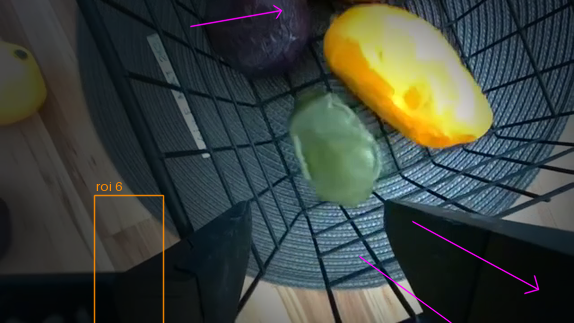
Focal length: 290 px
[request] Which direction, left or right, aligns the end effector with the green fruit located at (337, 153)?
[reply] Right.
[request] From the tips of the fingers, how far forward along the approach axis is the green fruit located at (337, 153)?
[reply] 6.9 cm.
